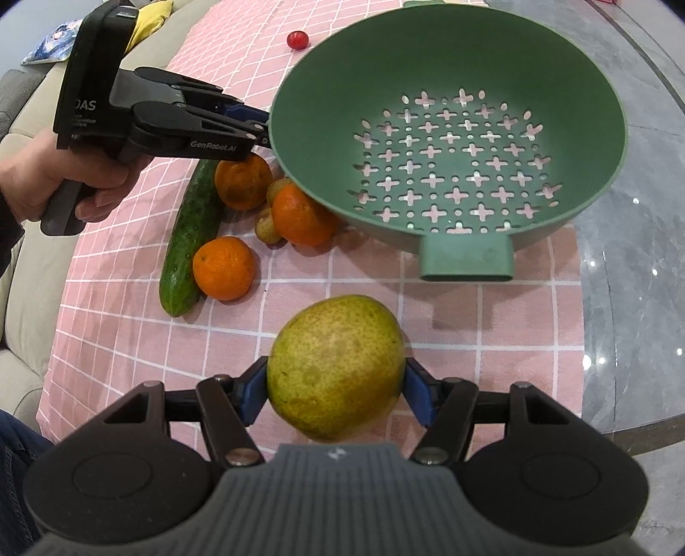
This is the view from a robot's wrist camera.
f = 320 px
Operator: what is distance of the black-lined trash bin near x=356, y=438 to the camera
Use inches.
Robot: Not in view.
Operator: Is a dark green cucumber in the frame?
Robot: Yes.
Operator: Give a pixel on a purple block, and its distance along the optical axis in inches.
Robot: Not found.
